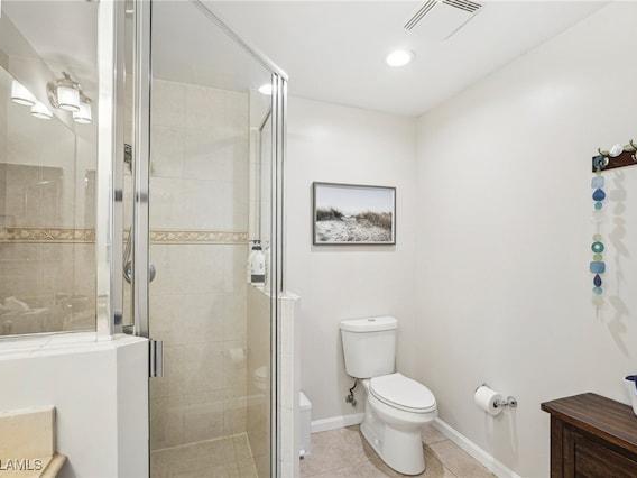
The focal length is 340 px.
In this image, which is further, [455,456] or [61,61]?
[455,456]

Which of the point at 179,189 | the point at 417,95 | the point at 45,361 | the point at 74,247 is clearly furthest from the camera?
the point at 417,95

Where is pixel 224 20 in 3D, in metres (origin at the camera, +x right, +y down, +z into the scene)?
(-0.35, -0.81, 1.26)

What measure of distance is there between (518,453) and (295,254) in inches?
67.2

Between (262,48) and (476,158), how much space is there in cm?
143

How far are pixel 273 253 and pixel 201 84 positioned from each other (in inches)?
29.1

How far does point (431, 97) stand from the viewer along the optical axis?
2351mm

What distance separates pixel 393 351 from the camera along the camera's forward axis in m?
2.44

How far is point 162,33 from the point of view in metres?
1.06

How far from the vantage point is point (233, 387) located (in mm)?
1411

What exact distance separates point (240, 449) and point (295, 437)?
0.82 feet

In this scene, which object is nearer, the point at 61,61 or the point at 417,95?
the point at 61,61

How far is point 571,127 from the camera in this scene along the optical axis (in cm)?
158

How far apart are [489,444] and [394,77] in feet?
7.47

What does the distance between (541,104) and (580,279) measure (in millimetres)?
895

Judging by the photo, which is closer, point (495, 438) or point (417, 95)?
point (495, 438)

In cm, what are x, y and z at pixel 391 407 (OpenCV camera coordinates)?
(42, 97, 194)

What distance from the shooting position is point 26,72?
93 centimetres

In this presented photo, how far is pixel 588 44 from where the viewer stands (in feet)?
4.96

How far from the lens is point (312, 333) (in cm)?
241

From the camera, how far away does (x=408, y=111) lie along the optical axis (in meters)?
2.61

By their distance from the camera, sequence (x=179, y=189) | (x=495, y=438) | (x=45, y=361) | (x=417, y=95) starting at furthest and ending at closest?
(x=417, y=95)
(x=495, y=438)
(x=179, y=189)
(x=45, y=361)

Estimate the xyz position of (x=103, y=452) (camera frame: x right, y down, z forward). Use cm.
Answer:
(-48, 48, 76)
